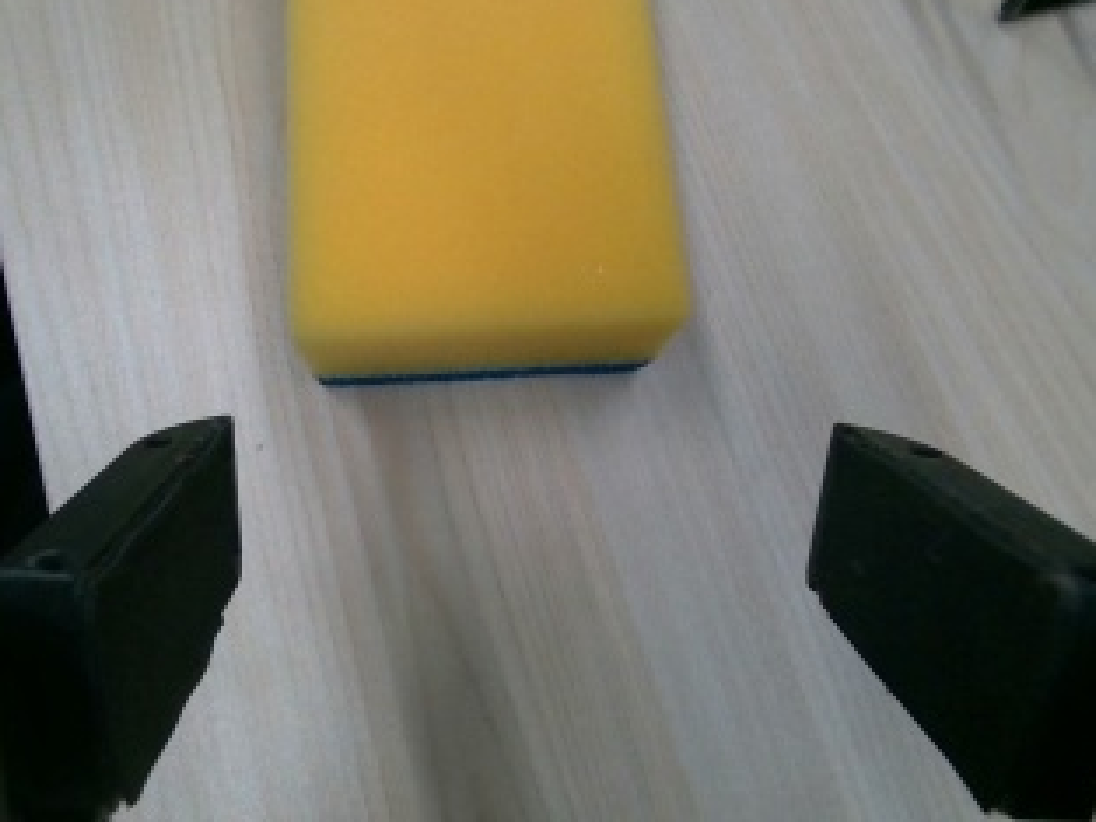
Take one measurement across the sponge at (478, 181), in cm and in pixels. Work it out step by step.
Real span ~ 6.9 cm
Endpoints: (288, 181), (674, 181)
Span in the image = 674 - 288 = 386 px
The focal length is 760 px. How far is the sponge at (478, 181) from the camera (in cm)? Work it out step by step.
Depth = focal length * real span / span in the image = 760 * 6.9 / 386 = 13.6 cm
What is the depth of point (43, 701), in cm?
6.4
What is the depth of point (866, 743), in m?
0.148
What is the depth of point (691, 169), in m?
0.174
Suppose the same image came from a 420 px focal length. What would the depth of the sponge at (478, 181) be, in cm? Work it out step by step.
Depth = focal length * real span / span in the image = 420 * 6.9 / 386 = 7.5 cm
